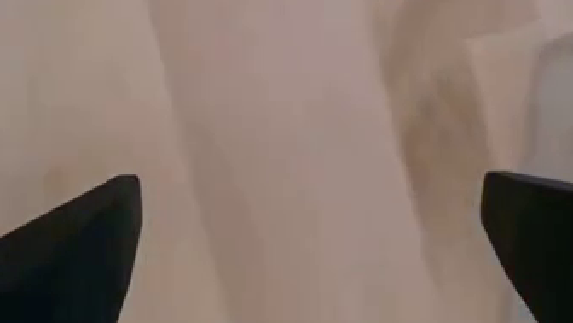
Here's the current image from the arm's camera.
Is point (x=120, y=113) set back farther from the camera than point (x=38, y=253)? Reply YES or NO.
Answer:
YES.
Give me the depth of point (x=413, y=142). Use millimetres.
Answer:
Roughly 253 mm.
From where this photo was taken, how far away is point (x=399, y=142)? Use millimetres.
Answer:
Roughly 251 mm.
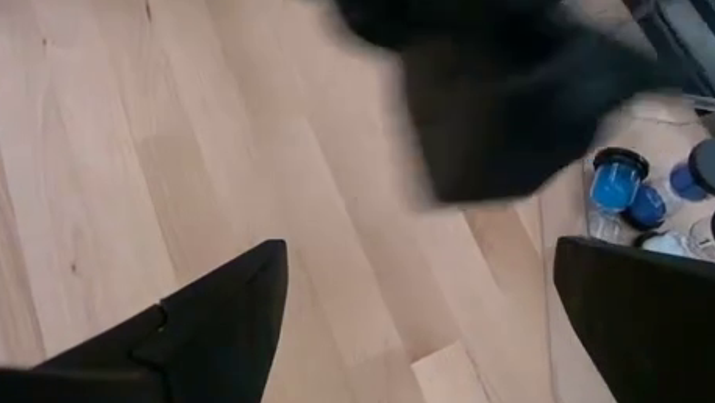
Is point (x=372, y=181) set back farther from the camera than point (x=250, y=388)? Reply YES or NO.
Answer:
YES.
Give me the depth of point (x=49, y=131). Use millimetres.
Answer:
Roughly 412 mm.
From where this photo was taken, how far away is point (x=208, y=75)? Use millimetres.
Answer:
Roughly 446 mm.
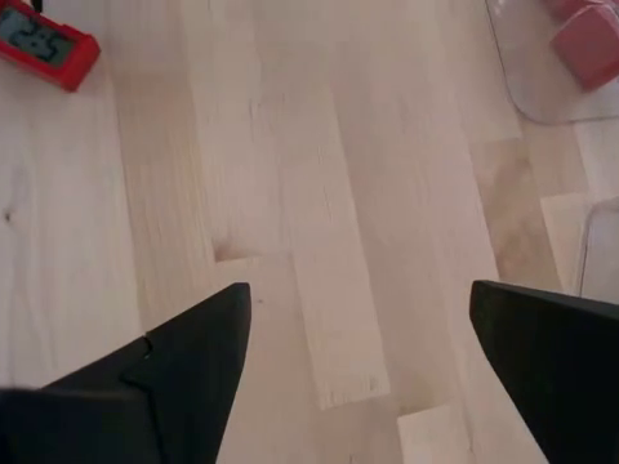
Is point (x=107, y=366) set back farther from the camera than point (x=21, y=47)? Reply YES or NO.
Answer:
NO.
Give me the depth of point (x=413, y=52). Use millimetres.
Answer:
Roughly 307 mm.
From where this photo was taken, how far away is point (x=294, y=148)? Use millimetres.
Answer:
Roughly 280 mm.
